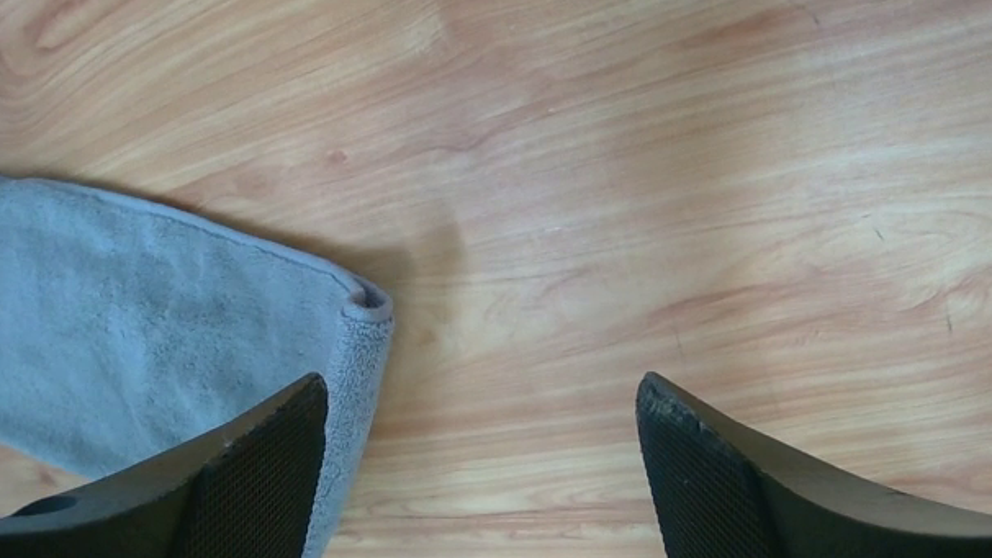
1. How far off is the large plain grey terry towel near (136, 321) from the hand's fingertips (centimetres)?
About 26 cm straight-line.
